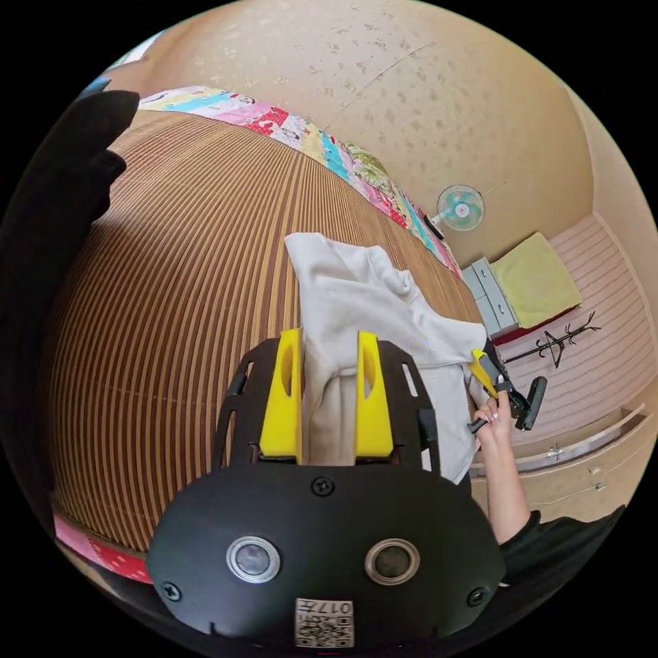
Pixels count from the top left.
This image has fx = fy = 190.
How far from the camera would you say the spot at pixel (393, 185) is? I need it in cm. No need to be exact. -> Approximately 113 centimetres
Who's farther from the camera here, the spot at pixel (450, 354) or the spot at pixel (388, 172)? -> The spot at pixel (388, 172)
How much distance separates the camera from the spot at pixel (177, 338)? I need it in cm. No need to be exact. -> Approximately 14 centimetres
